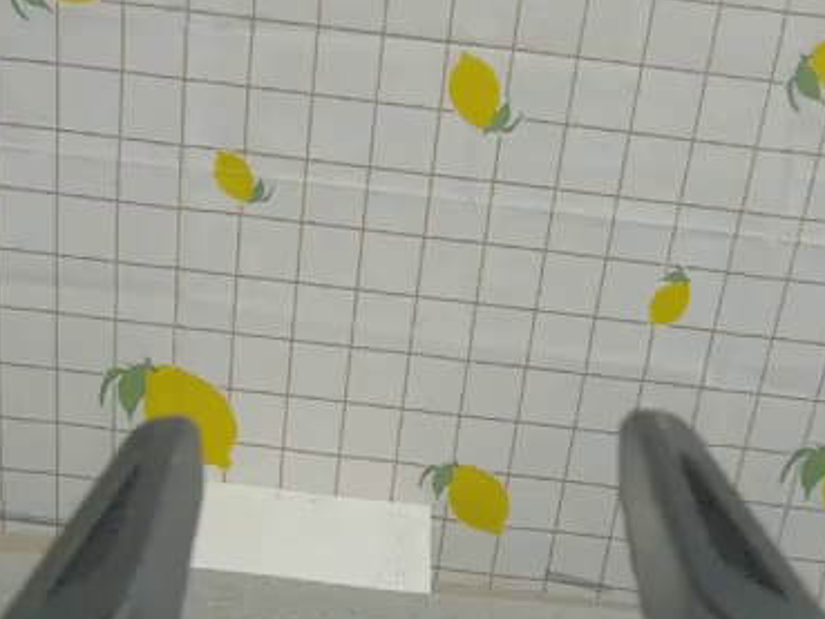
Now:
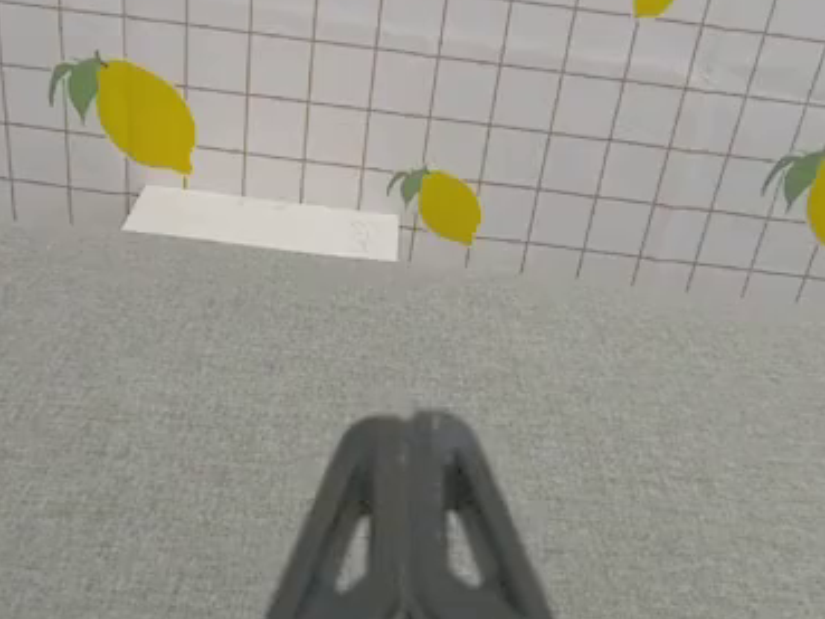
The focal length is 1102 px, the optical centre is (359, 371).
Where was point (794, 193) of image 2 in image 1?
[811, 482]
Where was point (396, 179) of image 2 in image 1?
[428, 472]
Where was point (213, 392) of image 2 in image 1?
out of view
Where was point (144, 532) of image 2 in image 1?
out of view
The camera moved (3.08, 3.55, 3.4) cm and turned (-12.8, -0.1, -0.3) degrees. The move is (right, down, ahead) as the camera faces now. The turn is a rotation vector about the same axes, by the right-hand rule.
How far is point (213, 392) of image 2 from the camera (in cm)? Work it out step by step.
In image 1: out of view, so can't triangulate
Estimated depth ≈ 33.6 cm
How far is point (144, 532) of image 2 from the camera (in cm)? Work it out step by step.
In image 1: out of view, so can't triangulate
Estimated depth ≈ 27.7 cm
